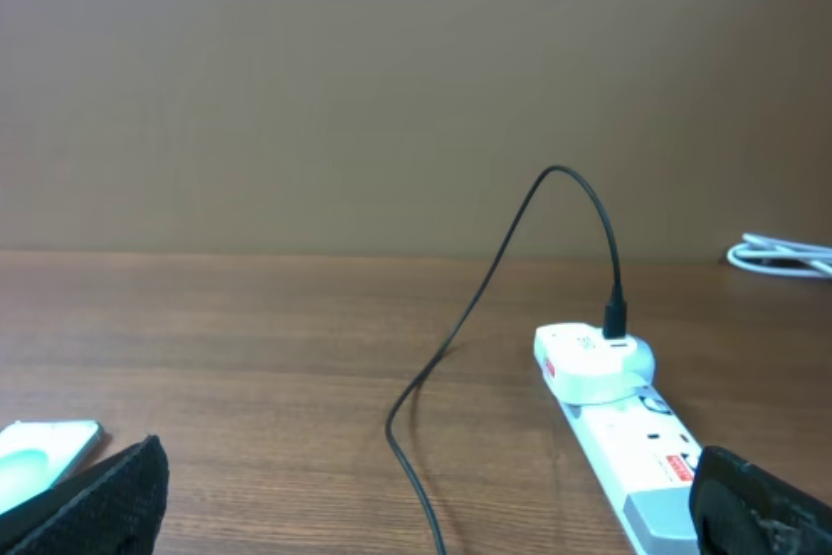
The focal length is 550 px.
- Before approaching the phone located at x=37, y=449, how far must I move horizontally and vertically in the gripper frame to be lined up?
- left 10.0 inches, down 7.0 inches
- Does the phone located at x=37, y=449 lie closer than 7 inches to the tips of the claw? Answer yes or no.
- no
